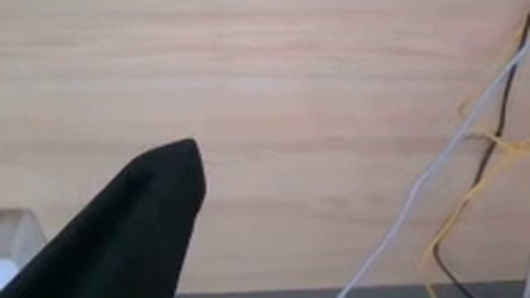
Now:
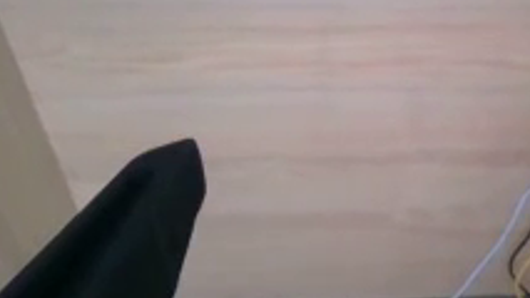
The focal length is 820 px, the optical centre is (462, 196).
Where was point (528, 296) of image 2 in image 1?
[453, 285]
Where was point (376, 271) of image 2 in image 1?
[297, 259]
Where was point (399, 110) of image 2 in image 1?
[299, 96]
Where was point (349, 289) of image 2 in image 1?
[272, 276]
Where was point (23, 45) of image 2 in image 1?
out of view
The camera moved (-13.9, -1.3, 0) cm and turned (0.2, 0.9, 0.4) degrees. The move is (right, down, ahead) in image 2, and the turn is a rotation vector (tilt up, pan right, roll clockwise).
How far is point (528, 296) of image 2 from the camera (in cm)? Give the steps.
In image 1: (453, 285)
Lens distortion: small
Without the rotation = (453, 285) rotated by (-0.2, -0.9, -0.4) degrees = (441, 288)
Parallax in x = 441 - 528 = -87 px
Pixels from centre = 441 - 462 = -21 px
Depth = (focal length × move right - pixels from centre × move ahead) / parallax = (820 × (-13.9) - (-21) × 0) / (-87) = (-11398 - 0) / (-87) = -11398 / (-87) = 131.0 cm
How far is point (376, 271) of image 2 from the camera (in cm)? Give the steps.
In image 1: (297, 259)
Lens distortion: small
Without the rotation = (297, 259) rotated by (-0.2, -0.9, -0.4) degrees = (284, 263)
Parallax in x = 284 - 376 = -92 px
Pixels from centre = 284 - 462 = -178 px
Depth = (focal length × move right - pixels from centre × move ahead) / parallax = (820 × (-13.9) - (-178) × 0) / (-92) = (-11398 - 0) / (-92) = -11398 / (-92) = 123.9 cm
